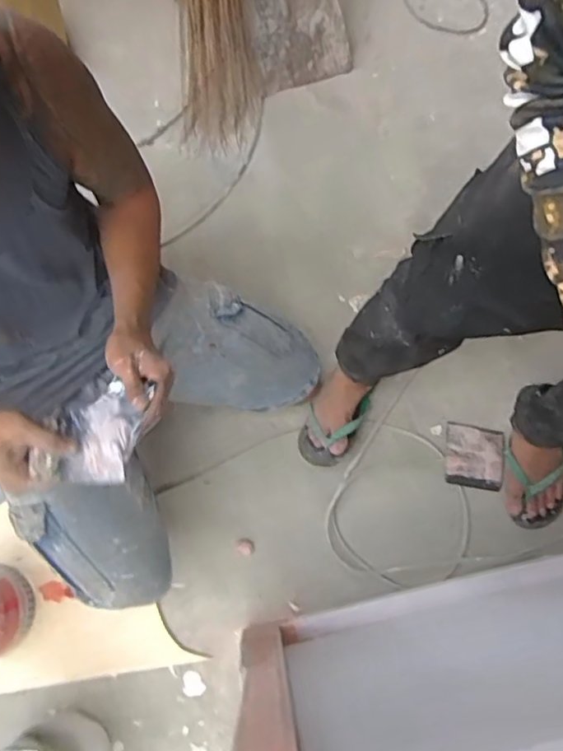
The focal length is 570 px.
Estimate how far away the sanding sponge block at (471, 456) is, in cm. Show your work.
Edges: (475, 425), (475, 488)
True span ≈ 12.4 cm
Span in pixels = 488 - 425 = 63 px
Depth = focal length * true span / span in pixels = 570 * 12.4 / 63 = 112.2 cm
